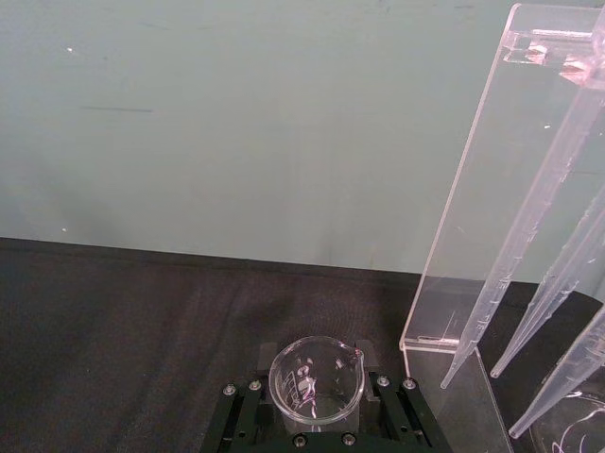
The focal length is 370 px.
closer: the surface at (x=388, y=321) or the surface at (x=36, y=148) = surface at (x=388, y=321)
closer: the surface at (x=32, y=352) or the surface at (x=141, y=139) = surface at (x=32, y=352)
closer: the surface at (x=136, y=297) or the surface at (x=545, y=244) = surface at (x=136, y=297)
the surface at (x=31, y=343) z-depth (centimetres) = 22
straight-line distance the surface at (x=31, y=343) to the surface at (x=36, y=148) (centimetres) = 59
